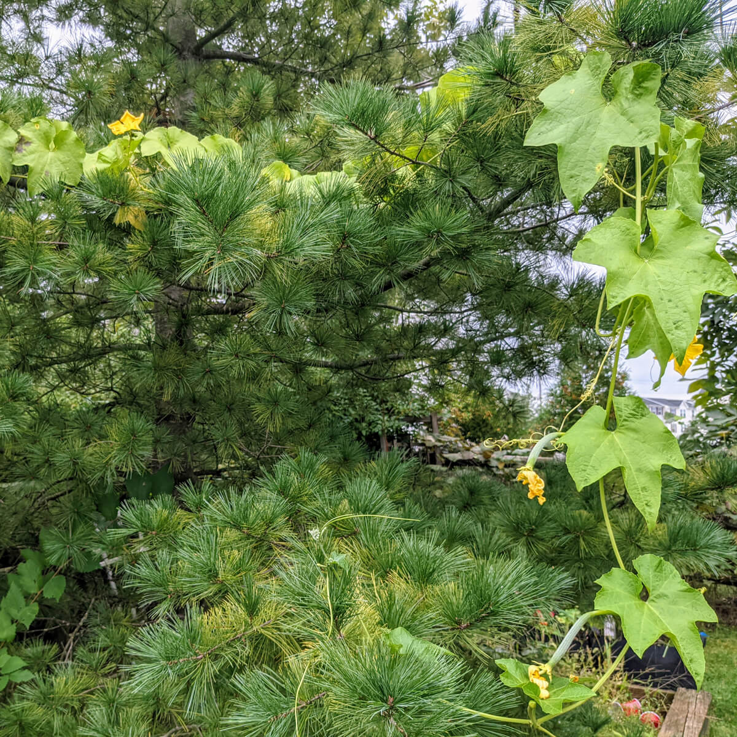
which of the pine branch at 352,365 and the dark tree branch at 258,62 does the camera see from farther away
dark tree branch
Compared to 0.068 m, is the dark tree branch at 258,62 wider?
no
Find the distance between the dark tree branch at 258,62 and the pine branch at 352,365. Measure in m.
1.77
